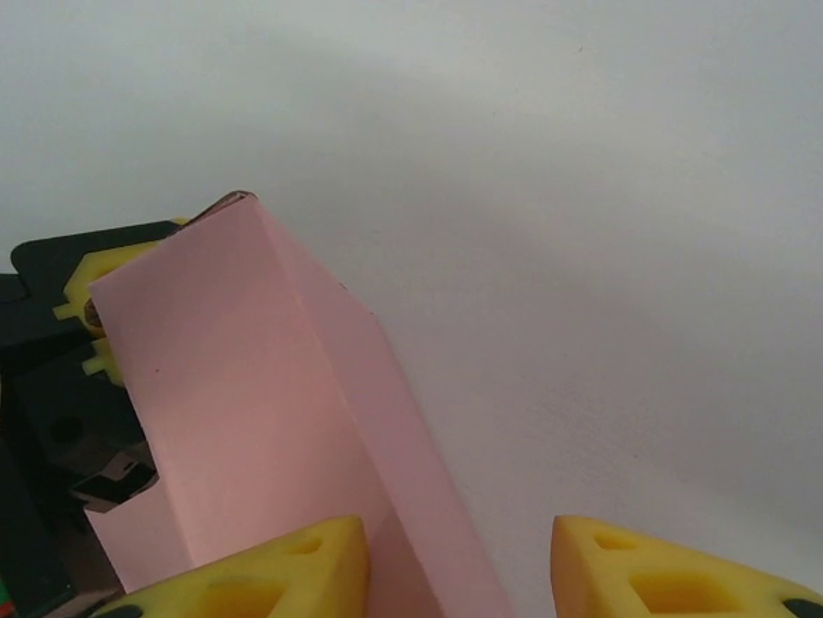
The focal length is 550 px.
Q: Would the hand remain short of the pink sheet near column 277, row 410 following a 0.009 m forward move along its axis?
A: Yes
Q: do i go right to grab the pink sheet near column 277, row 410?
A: No
